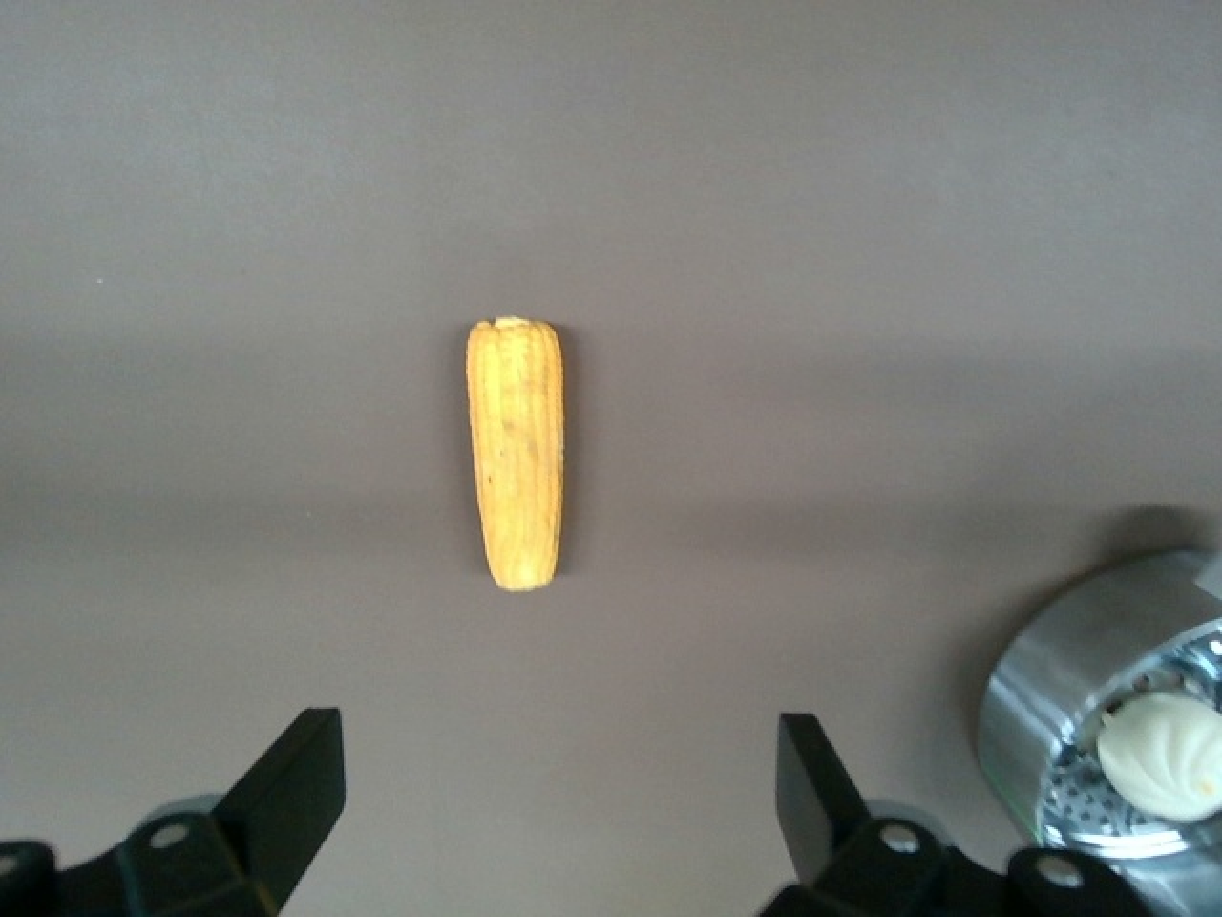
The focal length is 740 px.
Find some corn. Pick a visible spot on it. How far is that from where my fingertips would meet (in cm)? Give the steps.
Where the fingertips would meet: pixel (567, 730), depth ≈ 16.4 cm
Corn: pixel (514, 451), depth ≈ 39.4 cm
Forward = object depth − fingertip depth = 39.4 − 16.4 = 23.0 cm
Right of the fingertips ≈ -4.3 cm
Down from the fingertips ≈ -6.5 cm
Total distance = √(forward² + right² + down²) = √(23.0² + (-4.3)² + (-6.5)²) = 24.3 cm
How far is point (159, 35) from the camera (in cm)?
37.5
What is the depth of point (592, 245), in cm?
40.6
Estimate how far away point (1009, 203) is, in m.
0.399
